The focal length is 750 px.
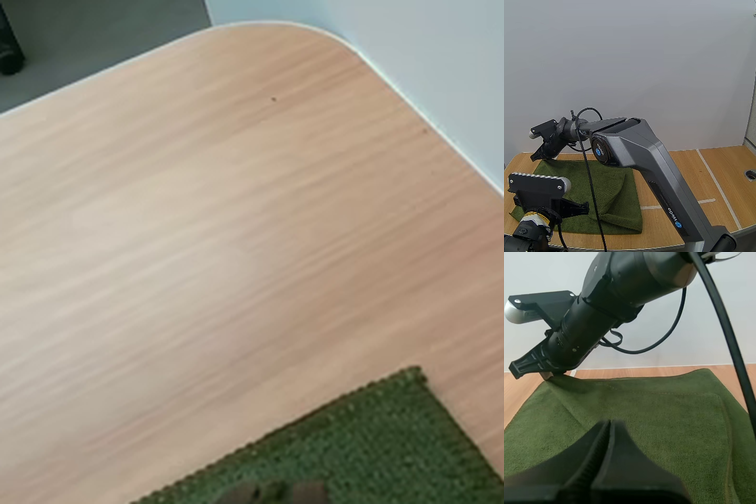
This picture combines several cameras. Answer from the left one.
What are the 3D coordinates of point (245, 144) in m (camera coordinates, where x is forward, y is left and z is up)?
(0.243, 0.001, 0.034)

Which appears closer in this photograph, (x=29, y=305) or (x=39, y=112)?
(x=29, y=305)

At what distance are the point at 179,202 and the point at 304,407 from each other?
3.20 inches

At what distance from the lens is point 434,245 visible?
20.4 centimetres

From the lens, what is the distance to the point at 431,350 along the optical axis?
0.184 meters

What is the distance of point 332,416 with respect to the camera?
177 millimetres

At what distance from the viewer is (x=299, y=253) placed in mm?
212

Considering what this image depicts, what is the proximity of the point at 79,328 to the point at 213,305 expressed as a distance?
0.037 meters

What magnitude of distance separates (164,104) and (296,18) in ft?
0.241

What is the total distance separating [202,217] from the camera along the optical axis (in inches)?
8.94

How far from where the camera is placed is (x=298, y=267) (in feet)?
0.685

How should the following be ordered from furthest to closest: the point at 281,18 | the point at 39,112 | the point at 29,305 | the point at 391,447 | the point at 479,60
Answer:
the point at 281,18
the point at 39,112
the point at 29,305
the point at 479,60
the point at 391,447

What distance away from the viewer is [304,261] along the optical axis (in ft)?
0.689

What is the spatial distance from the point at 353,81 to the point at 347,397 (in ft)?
0.390

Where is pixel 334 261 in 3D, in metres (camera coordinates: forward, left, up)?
(0.208, -0.023, -0.003)

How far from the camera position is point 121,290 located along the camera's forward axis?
21.6 centimetres

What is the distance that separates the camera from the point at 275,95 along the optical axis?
25.6cm

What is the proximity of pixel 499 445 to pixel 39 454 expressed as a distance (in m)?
0.112

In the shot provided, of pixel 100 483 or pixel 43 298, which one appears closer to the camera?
pixel 100 483

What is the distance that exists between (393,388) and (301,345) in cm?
2.7

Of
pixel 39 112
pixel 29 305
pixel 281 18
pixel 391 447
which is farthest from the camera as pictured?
pixel 281 18

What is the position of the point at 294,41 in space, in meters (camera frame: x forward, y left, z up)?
(0.272, -0.016, 0.075)

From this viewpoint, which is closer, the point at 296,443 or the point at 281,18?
the point at 296,443
